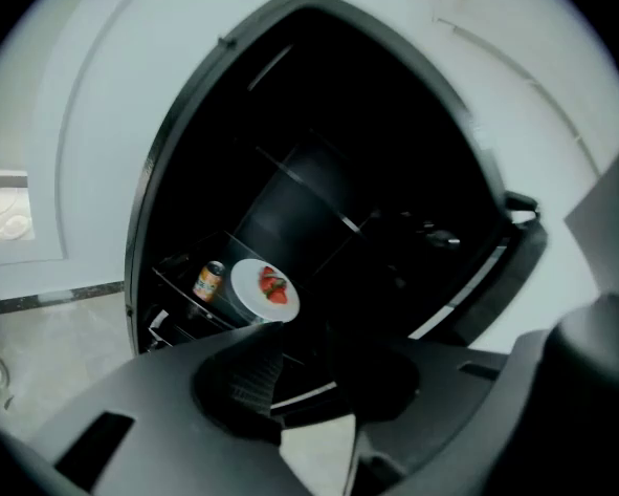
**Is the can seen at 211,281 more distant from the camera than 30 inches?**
No

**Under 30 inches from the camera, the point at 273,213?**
Yes

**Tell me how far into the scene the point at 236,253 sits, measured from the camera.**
~15.5 inches

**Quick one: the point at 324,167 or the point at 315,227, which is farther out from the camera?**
The point at 315,227

